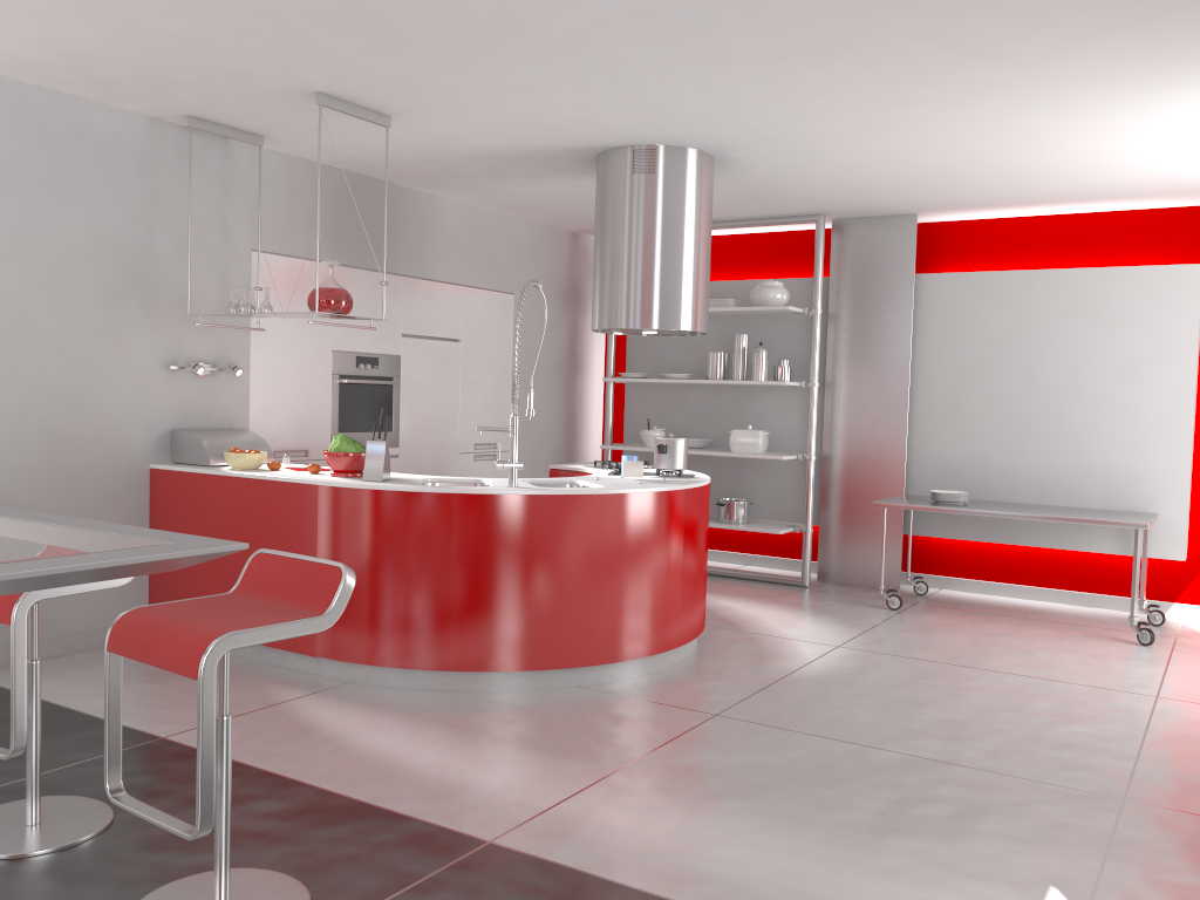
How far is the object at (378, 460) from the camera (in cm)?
467.5
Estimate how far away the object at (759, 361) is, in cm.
727.5
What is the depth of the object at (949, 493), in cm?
662.7
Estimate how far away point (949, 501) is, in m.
6.620
